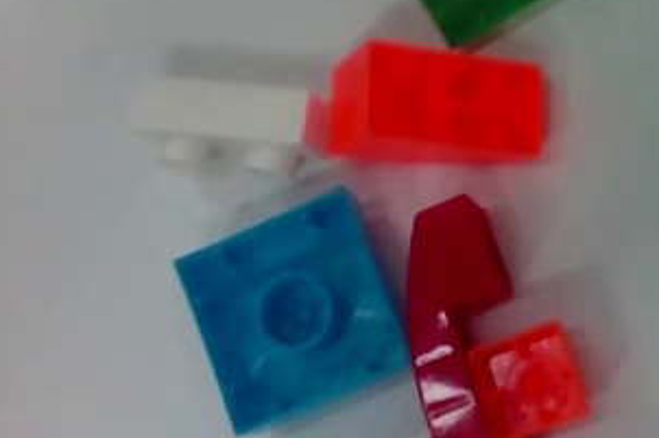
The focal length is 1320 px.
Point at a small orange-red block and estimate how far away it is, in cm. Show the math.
Pixel: (406, 103)
Edges: (330, 99), (544, 105)
Size in pixels = sqrt((544 - 330)^2 + (105 - 99)^2) = 214 px
Physical size ≈ 3.6 cm
Distance from the camera = focal length * physical size / size in pixels = 1320 * 3.6 / 214 = 22.2 cm
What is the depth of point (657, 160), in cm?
22.6
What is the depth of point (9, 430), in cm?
23.4
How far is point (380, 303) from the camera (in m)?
0.219
